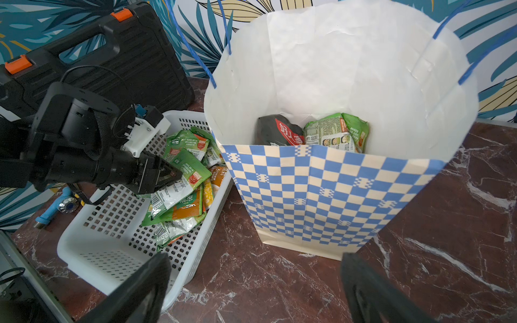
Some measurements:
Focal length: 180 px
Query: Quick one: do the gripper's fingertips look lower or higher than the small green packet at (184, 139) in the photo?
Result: Lower.
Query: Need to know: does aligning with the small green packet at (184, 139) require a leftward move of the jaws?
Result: Yes.
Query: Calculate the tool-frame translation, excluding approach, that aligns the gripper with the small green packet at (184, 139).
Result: Left 18.6 centimetres; down 8.1 centimetres.
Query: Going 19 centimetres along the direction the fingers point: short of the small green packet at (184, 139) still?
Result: Yes.
